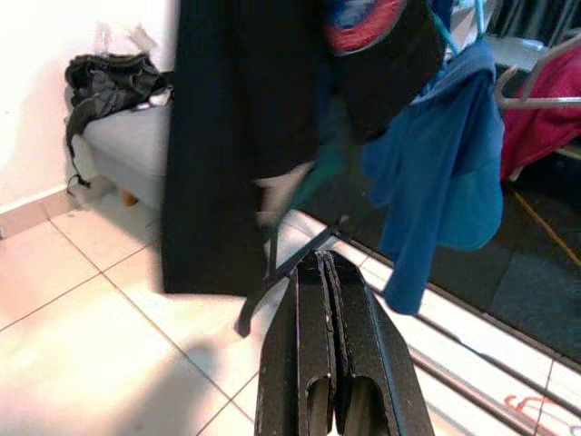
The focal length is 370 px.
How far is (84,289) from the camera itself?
1004mm

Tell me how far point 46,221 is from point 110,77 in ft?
1.746

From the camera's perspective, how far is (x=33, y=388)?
0.797 m

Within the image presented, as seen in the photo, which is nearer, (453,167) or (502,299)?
(453,167)

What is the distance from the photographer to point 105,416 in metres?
0.760

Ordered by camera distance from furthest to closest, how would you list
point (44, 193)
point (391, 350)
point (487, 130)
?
point (44, 193) → point (487, 130) → point (391, 350)

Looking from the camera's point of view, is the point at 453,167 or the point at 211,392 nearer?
the point at 453,167

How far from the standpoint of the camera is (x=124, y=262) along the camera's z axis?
3.558 feet

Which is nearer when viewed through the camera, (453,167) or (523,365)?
(453,167)

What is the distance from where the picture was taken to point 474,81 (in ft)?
1.160

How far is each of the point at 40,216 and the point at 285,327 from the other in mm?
1384

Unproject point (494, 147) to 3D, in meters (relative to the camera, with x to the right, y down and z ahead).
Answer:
(0.209, -0.065, 0.373)

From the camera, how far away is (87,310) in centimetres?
95.2

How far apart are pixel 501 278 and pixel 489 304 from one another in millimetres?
120

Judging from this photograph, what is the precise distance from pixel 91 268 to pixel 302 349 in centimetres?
115.5

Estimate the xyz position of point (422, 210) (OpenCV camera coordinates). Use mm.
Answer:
(155, -2, 426)

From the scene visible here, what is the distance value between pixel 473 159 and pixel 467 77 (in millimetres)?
82

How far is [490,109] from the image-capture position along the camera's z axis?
36.1 centimetres

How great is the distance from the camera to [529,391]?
31.60 inches

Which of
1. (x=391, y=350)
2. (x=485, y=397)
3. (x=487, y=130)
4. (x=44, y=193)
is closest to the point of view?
(x=391, y=350)

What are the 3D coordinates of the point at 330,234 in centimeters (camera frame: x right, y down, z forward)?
(11.7, 6.5, 103.7)

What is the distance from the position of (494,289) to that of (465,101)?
2.758 feet

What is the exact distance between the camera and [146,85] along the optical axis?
110.2cm
